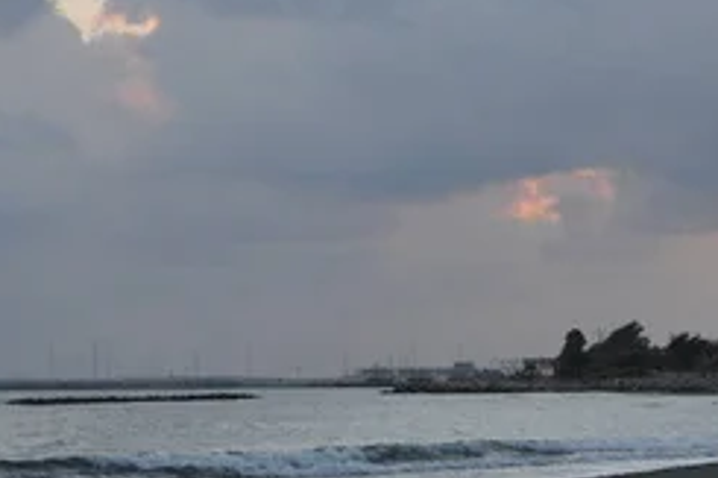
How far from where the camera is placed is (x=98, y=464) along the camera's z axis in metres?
42.9

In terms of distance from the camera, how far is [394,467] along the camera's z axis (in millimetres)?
44107

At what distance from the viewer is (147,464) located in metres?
43.3

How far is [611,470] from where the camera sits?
128 feet

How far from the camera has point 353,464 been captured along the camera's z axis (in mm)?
45244

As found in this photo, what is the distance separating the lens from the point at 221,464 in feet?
144

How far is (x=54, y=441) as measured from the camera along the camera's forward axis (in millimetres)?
68033

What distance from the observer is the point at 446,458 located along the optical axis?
48.6m
